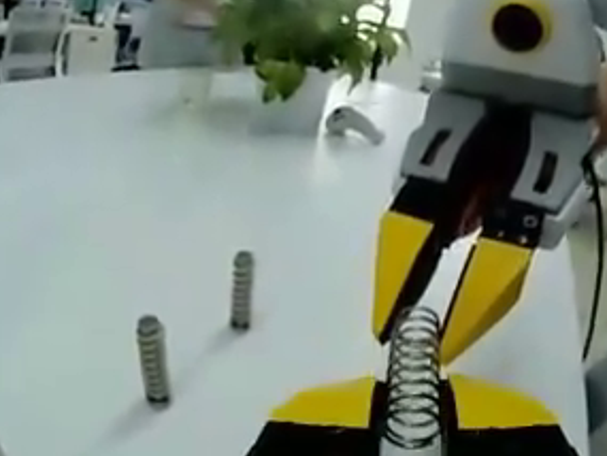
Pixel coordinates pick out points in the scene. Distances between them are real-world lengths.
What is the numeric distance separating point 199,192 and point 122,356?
282 mm

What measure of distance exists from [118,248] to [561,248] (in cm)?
49.6

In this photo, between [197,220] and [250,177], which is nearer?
[197,220]

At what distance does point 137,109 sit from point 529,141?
2.681 ft

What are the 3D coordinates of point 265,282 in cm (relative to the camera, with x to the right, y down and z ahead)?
(-3.3, 4.5, 37.1)

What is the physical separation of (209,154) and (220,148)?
0.120ft

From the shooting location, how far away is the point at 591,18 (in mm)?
150

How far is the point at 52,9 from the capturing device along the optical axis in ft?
7.557

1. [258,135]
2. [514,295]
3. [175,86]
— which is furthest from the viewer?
[175,86]

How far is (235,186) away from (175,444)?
0.377 m

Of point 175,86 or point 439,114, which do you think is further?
point 175,86

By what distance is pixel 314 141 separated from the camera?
0.808 meters

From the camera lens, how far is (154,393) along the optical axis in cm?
23.5

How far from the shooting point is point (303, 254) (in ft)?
1.387

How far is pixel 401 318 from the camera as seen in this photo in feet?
0.485

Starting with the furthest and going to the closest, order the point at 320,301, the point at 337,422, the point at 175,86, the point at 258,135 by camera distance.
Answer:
the point at 175,86
the point at 258,135
the point at 320,301
the point at 337,422

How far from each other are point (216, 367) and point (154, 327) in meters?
0.069

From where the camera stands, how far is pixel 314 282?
1.252ft

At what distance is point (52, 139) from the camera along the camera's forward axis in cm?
60.5

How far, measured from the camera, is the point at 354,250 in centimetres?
44.2

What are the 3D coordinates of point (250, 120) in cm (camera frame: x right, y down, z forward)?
(-11.1, -20.9, 88.2)

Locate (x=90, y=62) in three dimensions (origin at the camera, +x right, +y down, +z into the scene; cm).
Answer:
(-152.7, -103.5, 271.3)

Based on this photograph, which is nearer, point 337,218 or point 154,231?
point 154,231
